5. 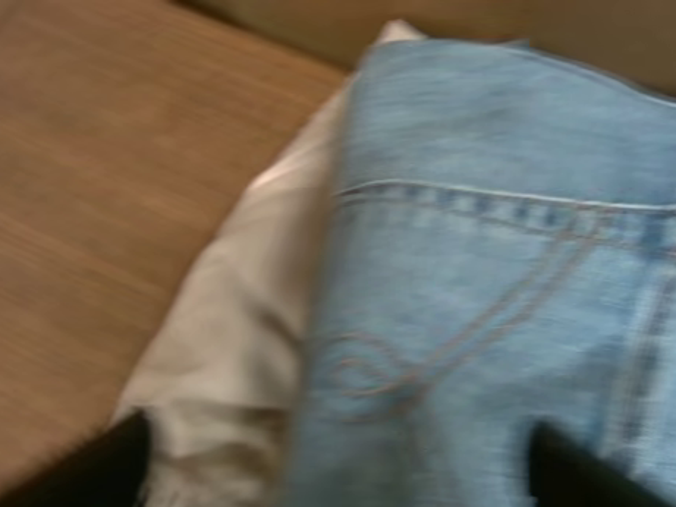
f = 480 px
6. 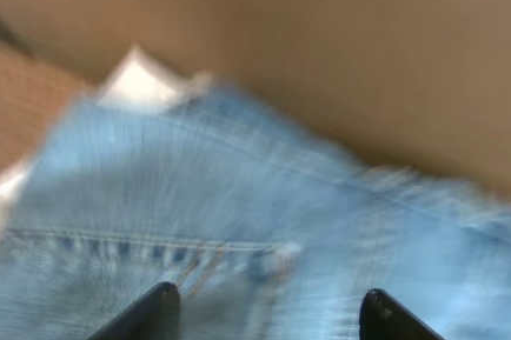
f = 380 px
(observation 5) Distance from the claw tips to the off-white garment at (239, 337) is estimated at 10.5cm.
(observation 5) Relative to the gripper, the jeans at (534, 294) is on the right.
